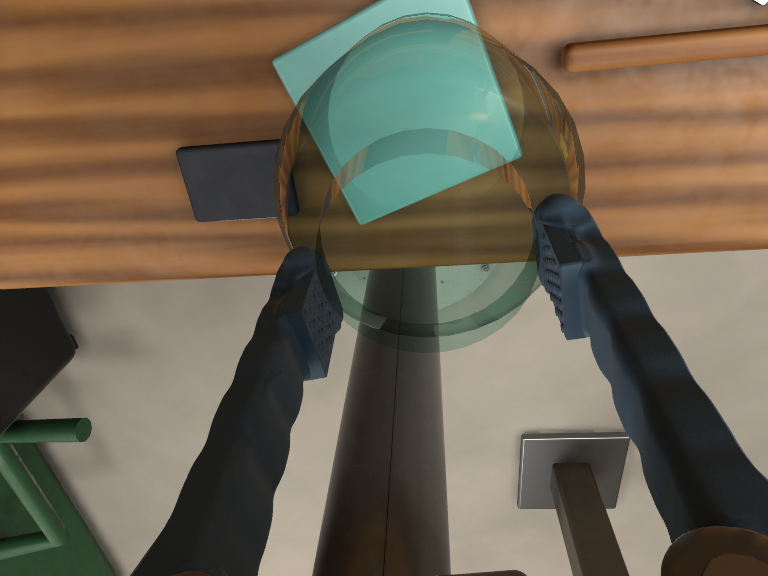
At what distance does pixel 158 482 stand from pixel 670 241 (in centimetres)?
210.7

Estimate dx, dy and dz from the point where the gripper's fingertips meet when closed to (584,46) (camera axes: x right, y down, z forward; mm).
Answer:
(133, -173, 202)

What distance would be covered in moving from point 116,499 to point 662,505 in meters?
2.46

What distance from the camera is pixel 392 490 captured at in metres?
0.56

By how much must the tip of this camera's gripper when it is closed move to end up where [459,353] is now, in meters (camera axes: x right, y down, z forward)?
(0.222, 0.215, 1.425)

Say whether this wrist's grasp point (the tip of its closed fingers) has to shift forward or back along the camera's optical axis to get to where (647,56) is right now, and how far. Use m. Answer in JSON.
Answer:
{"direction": "forward", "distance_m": 0.201}

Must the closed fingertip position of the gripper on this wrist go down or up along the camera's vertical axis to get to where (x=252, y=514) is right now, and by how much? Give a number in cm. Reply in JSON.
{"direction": "down", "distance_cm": 5.4}

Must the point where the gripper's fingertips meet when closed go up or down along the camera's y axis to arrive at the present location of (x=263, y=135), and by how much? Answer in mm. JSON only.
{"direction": "up", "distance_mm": 127}

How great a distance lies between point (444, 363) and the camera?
1.62m

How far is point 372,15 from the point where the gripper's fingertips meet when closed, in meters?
0.29

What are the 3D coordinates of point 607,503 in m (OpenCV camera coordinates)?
(0.825, 0.796, 1.870)

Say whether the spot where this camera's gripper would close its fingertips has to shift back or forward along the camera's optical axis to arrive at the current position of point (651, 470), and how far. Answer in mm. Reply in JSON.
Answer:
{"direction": "back", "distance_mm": 85}

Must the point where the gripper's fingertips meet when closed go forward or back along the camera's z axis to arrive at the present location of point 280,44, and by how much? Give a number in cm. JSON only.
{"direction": "forward", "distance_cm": 23.3}

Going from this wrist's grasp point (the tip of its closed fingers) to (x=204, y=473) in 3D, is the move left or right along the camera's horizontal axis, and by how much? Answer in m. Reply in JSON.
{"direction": "left", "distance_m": 0.052}

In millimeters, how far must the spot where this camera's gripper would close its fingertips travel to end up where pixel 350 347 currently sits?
1460

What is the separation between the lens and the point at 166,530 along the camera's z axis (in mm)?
91

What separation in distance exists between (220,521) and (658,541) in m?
2.42

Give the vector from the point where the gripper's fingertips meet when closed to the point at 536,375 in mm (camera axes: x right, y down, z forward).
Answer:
(473, 289, 1450)

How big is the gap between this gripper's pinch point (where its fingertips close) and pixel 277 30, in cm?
31.9

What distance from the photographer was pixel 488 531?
204.6 centimetres
